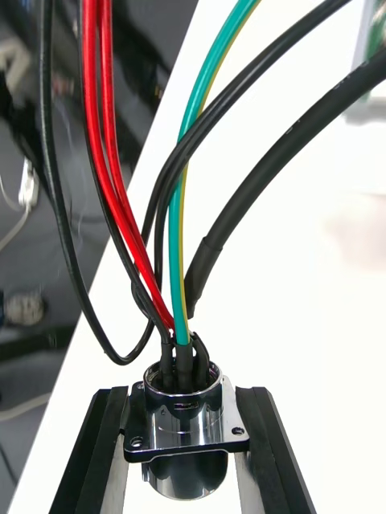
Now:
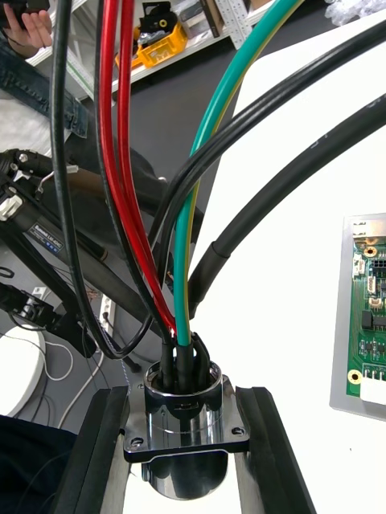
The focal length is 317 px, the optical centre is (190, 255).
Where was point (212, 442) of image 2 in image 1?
moved
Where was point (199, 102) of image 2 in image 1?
out of view
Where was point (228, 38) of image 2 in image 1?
out of view
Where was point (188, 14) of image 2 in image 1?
out of view
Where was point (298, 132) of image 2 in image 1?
out of view
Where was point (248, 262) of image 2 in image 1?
[237, 68]
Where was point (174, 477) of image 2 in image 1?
moved
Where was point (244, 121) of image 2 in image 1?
moved
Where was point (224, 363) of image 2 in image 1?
[208, 151]
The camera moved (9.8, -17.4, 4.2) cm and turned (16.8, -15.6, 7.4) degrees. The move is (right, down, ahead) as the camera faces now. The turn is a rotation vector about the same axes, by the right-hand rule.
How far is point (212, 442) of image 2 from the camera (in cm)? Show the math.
Same point in image 1: it moved, so can't triangulate
Depth ≈ 8.5 cm
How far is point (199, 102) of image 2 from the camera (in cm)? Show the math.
Same point in image 1: out of view, so can't triangulate
Depth ≈ 222.7 cm
